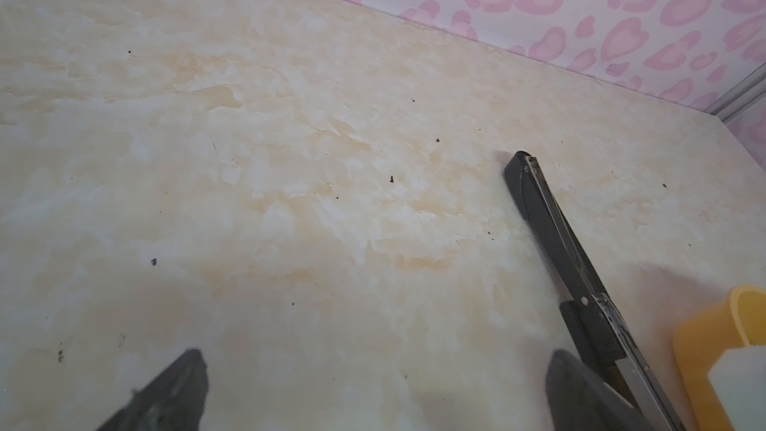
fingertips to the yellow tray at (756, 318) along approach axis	158 mm
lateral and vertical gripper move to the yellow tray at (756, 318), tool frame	340 mm to the right, 165 mm down
